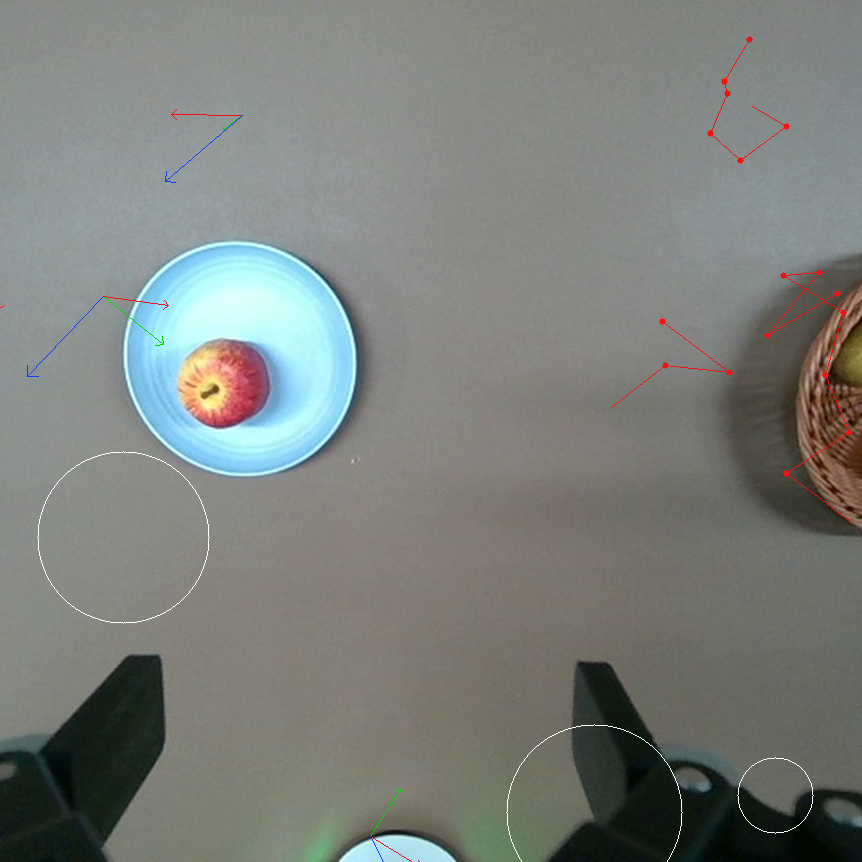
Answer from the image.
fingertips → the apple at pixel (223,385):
0.43 meters
